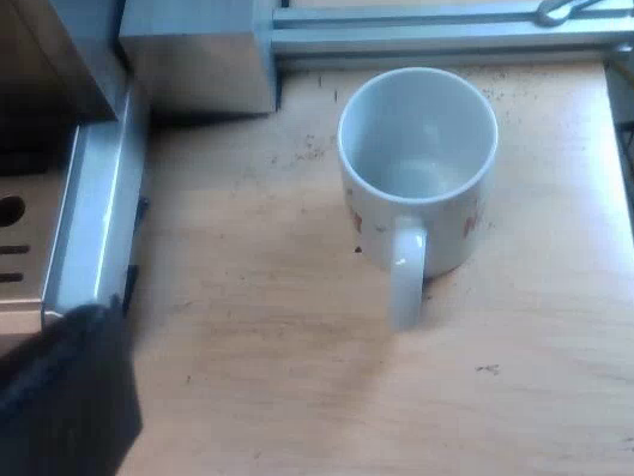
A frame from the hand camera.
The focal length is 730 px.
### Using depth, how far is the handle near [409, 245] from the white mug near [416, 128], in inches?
Just about 3.8 inches.

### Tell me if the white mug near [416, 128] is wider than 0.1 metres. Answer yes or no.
No

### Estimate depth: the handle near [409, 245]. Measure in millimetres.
About 352 millimetres from the camera.

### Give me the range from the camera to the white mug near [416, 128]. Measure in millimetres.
426 millimetres.

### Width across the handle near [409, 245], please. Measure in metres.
Around 0.016 metres across.

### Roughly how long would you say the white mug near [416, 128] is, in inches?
Estimated 4.7 inches.

